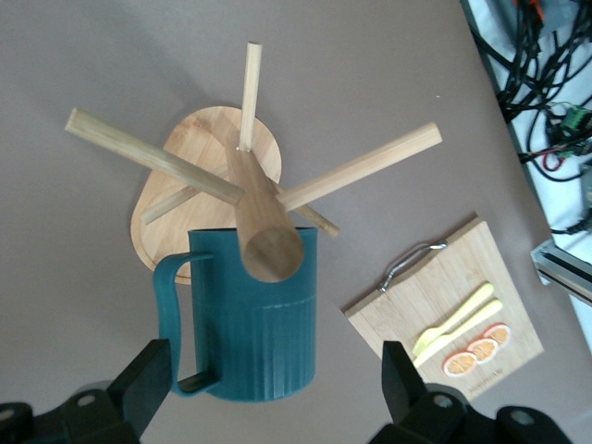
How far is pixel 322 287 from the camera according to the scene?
50.1 cm

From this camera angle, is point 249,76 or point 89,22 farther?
point 89,22

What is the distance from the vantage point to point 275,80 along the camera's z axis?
38.5 centimetres

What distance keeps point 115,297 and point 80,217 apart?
0.107 m

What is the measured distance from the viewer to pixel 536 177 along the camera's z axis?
20.64 inches

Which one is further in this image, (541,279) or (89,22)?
(541,279)

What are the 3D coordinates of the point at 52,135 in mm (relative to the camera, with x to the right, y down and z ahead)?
(-249, -91, 358)

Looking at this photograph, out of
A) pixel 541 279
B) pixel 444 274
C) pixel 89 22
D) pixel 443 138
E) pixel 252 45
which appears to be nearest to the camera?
pixel 252 45

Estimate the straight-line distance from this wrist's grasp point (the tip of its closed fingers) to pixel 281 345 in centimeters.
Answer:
3.5

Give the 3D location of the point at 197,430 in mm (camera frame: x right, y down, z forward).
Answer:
(-156, 316, 549)

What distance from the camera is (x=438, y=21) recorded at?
40.1cm

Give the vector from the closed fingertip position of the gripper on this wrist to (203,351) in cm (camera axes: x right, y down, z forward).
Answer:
(-4.5, 1.0, 4.2)

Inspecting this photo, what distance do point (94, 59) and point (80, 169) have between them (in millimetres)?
112

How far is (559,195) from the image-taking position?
1.798 feet

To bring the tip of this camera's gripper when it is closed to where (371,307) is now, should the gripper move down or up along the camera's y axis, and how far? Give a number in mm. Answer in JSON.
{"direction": "down", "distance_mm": 54}

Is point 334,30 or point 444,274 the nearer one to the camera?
point 334,30

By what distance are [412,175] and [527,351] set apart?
16.59 inches

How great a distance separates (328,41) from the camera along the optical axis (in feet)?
1.257

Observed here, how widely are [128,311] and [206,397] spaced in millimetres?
185

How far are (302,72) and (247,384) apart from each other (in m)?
0.320

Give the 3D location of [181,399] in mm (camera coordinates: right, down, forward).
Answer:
(-171, 253, 520)

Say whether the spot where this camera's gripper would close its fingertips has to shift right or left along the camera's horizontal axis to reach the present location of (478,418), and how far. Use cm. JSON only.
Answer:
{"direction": "right", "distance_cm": 6.3}

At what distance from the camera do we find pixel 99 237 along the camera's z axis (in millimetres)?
406

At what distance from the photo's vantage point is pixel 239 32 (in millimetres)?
361

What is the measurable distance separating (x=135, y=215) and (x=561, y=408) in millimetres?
909

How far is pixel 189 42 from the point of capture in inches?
13.95

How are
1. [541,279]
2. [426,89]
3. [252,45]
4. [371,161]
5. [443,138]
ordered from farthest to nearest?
[541,279] > [443,138] > [426,89] > [252,45] > [371,161]
